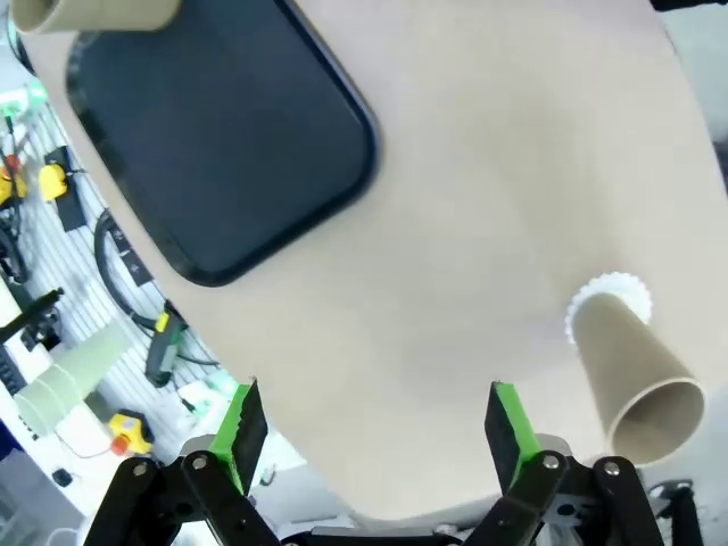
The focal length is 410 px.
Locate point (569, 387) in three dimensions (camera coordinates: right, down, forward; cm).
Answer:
(22.4, 10.6, 38.2)

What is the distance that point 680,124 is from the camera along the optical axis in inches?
10.15

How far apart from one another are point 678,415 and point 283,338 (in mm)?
386

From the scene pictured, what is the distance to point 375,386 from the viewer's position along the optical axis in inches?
17.49

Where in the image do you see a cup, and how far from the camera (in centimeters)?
[631, 364], 23.0 centimeters

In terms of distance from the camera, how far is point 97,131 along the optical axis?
381 mm

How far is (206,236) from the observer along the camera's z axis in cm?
39.5

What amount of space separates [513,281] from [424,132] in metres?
0.155

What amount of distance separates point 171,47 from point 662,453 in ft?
1.700

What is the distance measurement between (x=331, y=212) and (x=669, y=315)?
34.1cm

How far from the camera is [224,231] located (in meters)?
0.384

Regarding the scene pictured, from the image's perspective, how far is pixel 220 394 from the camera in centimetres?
67.6

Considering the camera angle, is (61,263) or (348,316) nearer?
(348,316)

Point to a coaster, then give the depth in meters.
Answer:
[631, 295], 0.330 meters

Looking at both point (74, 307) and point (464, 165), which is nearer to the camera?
point (464, 165)

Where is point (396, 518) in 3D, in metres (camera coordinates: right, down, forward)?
(0.062, 0.334, 0.531)

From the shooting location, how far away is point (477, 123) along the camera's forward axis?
317 mm

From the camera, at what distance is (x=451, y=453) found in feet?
1.489
